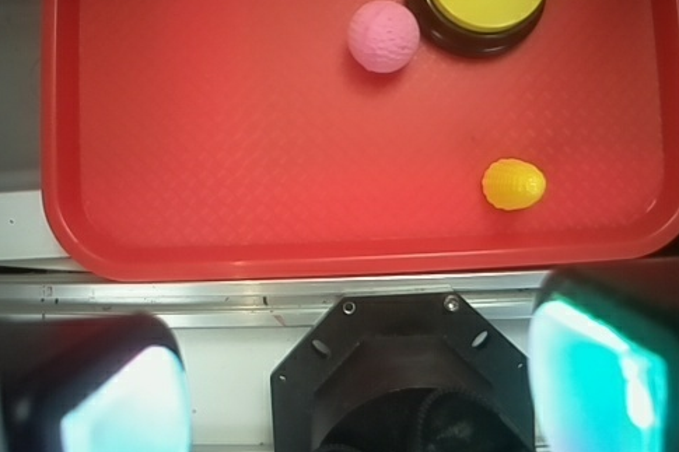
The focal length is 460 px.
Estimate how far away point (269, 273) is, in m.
0.273
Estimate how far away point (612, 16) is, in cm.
29.6
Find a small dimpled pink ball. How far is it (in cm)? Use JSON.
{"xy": [384, 37], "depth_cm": 25.7}
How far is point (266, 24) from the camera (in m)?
0.287
